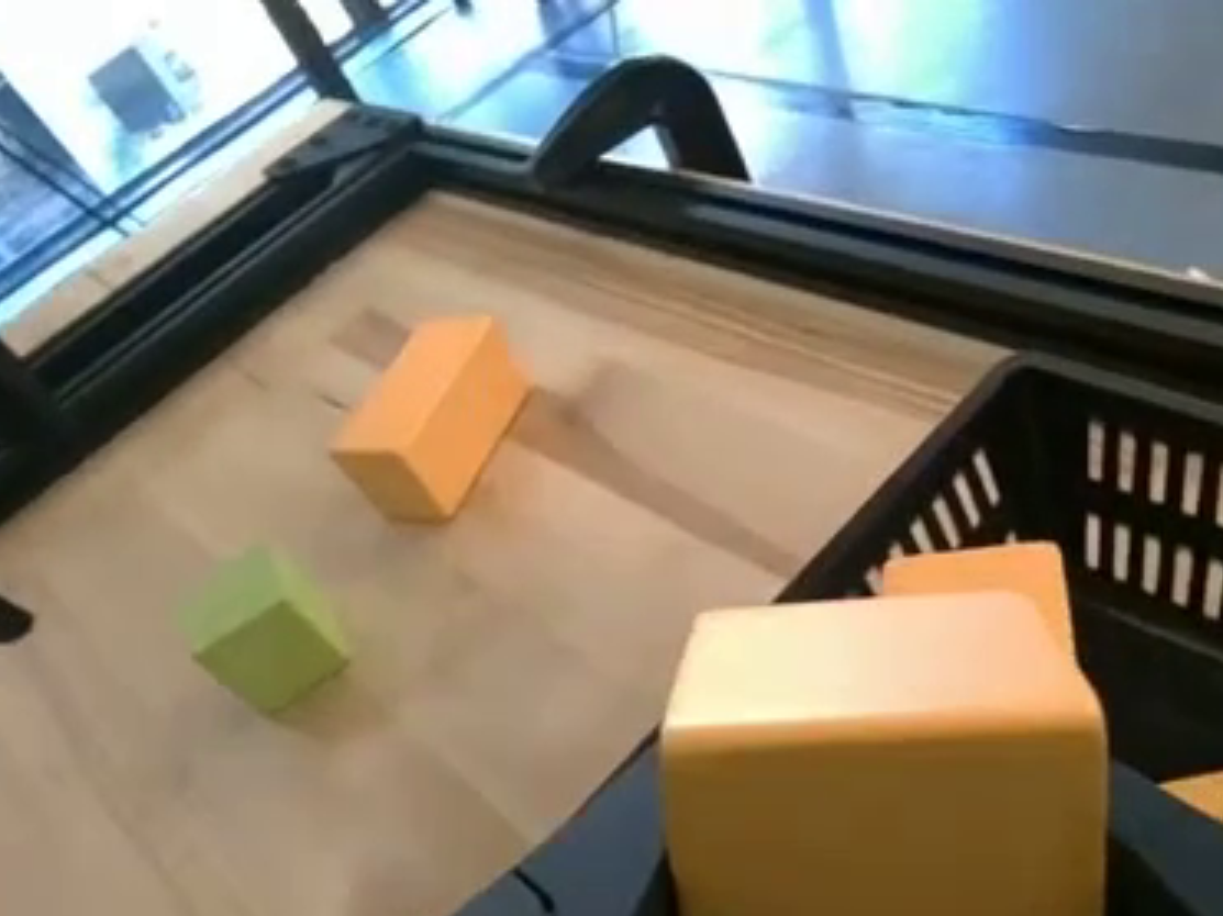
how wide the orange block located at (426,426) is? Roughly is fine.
~39 mm
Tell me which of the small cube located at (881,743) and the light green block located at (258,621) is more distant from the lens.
The light green block
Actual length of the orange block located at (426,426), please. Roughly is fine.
~69 mm
